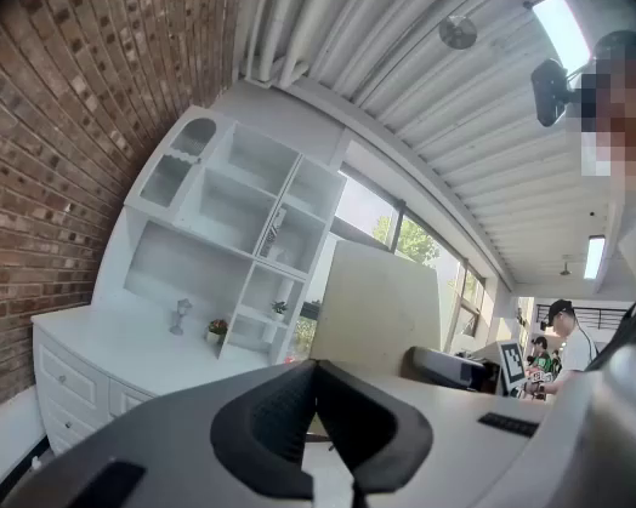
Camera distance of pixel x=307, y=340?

I'd estimate 153.7 centimetres.

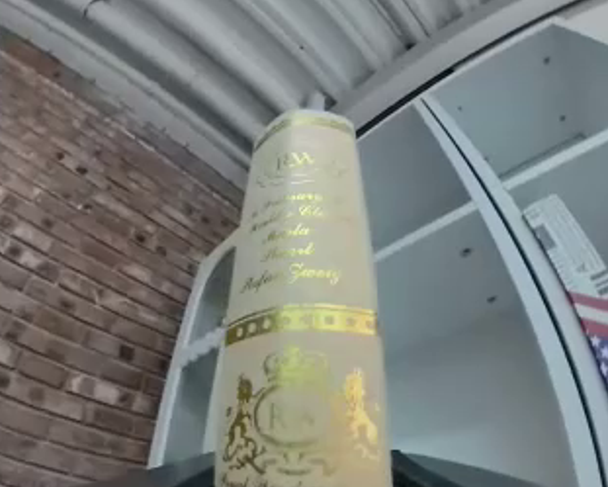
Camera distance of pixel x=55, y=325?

I'd estimate 58.0 centimetres.

